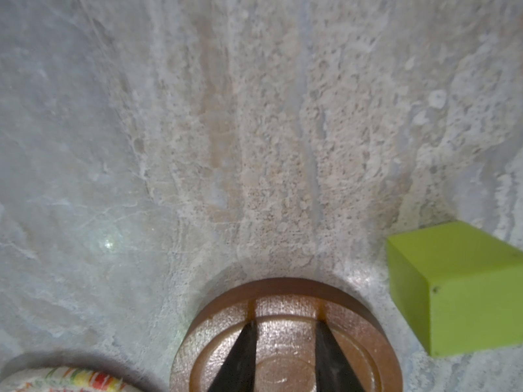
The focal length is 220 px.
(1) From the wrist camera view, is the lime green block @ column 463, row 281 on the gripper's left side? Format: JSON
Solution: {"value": false}
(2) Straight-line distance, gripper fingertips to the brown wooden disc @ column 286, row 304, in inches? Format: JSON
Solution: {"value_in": 0.5}
